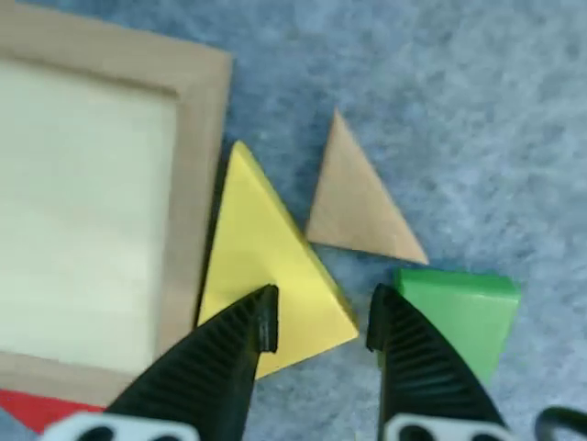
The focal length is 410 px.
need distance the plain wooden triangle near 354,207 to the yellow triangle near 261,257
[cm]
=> Approx. 3.0 cm
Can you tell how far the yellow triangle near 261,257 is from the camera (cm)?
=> Approx. 11.4 cm
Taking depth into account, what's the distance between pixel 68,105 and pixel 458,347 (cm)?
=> Approx. 12.4 cm
